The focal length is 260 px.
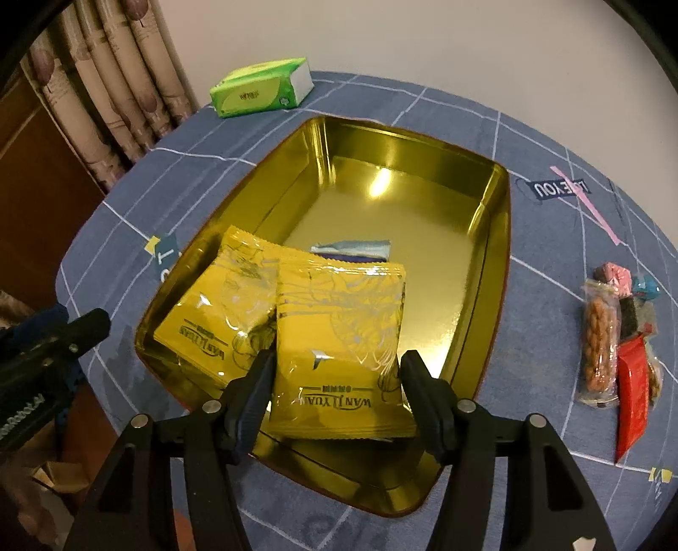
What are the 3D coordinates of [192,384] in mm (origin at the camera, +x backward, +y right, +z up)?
(-143, -95, -63)

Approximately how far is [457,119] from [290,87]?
8.99 inches

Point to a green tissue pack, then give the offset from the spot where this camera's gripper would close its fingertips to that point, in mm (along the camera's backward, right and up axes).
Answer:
[263, 87], offset (-143, -103, 313)

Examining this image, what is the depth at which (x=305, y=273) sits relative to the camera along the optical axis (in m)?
0.13

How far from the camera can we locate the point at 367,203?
20.8 centimetres

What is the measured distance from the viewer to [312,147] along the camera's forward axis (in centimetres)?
21.8

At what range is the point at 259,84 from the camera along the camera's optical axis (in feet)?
0.88

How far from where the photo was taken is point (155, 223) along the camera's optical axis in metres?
0.23

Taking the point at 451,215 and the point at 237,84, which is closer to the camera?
the point at 451,215

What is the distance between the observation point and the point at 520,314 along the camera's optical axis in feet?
0.51

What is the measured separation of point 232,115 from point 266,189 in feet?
0.82

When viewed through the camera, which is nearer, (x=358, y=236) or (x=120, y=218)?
(x=358, y=236)

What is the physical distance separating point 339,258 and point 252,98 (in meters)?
0.31

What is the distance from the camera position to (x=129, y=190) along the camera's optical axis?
0.27 m

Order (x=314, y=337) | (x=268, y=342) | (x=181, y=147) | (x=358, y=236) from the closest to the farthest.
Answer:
(x=314, y=337)
(x=268, y=342)
(x=358, y=236)
(x=181, y=147)

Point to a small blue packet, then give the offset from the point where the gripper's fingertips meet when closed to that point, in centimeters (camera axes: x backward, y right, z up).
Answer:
(352, 249), offset (-4.1, 0.9, 6.2)

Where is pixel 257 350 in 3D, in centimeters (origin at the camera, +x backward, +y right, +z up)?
(-13.0, -4.2, -3.3)

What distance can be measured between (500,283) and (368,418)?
95 millimetres

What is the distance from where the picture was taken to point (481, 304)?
14.5cm

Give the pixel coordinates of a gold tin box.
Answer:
(487, 263)
